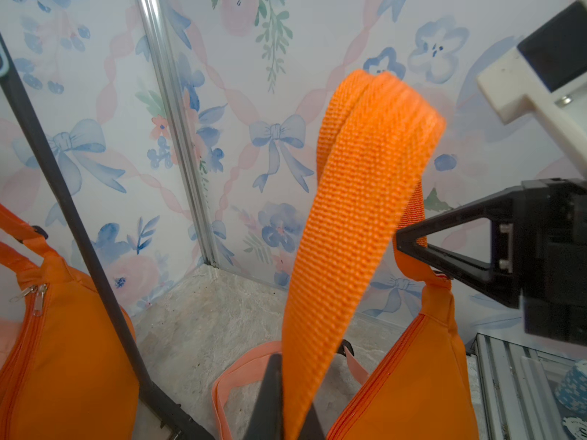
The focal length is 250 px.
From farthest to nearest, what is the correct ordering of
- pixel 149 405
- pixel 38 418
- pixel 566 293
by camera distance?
pixel 149 405 > pixel 38 418 > pixel 566 293

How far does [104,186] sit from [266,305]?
443 millimetres

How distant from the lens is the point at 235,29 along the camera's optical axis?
48.6cm

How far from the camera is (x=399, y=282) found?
554 mm

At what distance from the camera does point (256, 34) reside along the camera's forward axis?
47.1cm

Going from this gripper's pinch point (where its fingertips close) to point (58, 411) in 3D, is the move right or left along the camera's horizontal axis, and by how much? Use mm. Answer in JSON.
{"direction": "left", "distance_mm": 274}

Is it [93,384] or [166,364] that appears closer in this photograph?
[93,384]

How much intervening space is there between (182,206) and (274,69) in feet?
1.419

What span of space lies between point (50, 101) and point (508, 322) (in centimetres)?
93.0

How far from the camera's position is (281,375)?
3.01 inches

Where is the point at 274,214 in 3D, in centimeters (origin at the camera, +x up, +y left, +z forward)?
(1.2, 5.1, 63.8)

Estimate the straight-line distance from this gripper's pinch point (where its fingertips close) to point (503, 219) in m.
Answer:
0.145

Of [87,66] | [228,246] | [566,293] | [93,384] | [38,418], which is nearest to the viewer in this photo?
[566,293]

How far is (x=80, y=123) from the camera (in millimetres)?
468

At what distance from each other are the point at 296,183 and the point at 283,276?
0.280m

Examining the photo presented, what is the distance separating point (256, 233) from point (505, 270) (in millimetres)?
592

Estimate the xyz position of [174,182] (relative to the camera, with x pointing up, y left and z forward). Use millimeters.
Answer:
(95, 330, 669)

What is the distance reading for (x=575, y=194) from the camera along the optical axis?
132 mm

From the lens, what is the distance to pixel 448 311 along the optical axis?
0.757 feet

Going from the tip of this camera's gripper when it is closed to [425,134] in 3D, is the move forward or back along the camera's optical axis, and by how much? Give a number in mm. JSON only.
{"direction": "back", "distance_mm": 39}

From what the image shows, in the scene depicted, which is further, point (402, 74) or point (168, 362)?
point (168, 362)

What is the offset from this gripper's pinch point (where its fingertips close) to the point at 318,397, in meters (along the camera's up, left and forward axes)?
(-0.237, -0.047, 0.330)

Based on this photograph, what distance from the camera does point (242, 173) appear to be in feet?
2.068

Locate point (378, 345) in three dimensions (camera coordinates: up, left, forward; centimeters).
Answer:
(-24.3, -17.3, 50.8)

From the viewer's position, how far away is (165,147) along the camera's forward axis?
63.2 centimetres

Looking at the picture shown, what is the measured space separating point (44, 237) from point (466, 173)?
596mm
